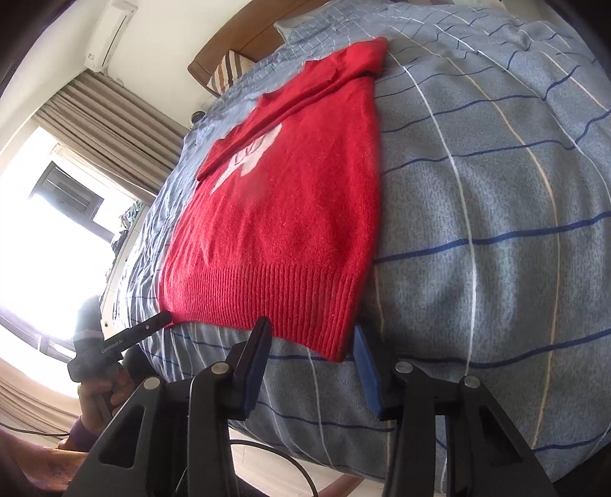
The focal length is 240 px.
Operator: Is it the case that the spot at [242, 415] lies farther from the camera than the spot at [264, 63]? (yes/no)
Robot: No.
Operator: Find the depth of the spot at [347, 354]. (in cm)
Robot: 11.6 centimeters.
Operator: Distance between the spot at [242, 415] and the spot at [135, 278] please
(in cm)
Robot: 66.4 centimeters.
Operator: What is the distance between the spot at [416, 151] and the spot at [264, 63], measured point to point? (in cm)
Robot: 144.3 centimeters.
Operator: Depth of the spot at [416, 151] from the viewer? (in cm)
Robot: 11.4 centimeters.
